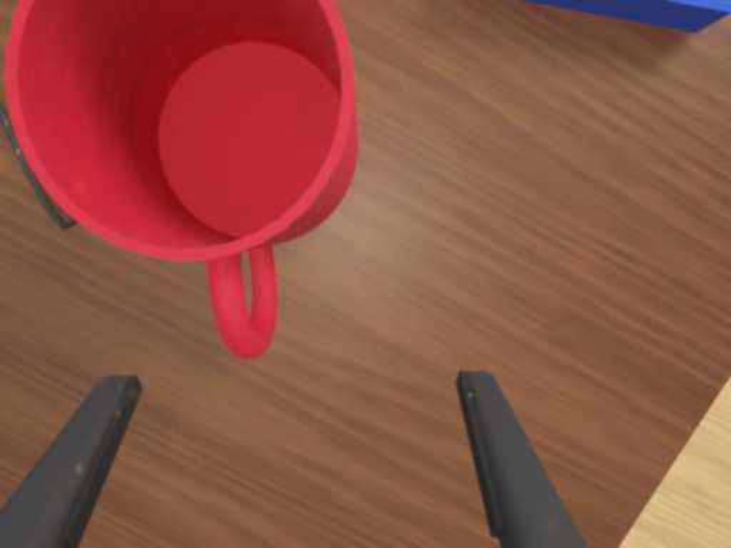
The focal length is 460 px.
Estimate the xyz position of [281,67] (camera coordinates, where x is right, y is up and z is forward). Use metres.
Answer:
(-0.034, 0.085, 0.191)

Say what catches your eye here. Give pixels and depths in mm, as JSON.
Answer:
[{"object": "mug", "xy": [190, 130], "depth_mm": 193}]

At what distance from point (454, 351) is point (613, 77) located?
13.5cm

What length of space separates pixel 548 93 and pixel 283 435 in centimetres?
19.1

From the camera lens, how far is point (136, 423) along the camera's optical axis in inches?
8.31

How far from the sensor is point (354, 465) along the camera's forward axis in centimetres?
21.4

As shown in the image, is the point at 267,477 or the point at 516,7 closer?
the point at 516,7

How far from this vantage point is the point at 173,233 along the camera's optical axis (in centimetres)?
15.1

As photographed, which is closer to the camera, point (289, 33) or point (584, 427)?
point (289, 33)

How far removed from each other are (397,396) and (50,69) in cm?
17.2

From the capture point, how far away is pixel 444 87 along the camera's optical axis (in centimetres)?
19.6

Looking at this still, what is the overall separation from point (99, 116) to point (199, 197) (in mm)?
52

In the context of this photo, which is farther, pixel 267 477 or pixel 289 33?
pixel 267 477

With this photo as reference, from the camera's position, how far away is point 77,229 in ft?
0.661

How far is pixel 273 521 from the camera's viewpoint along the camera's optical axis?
0.216 metres

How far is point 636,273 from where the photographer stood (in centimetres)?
20.4

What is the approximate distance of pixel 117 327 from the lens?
20.6 cm

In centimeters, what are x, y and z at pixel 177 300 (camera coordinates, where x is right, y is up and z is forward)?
(-8.3, -1.2, 20.5)
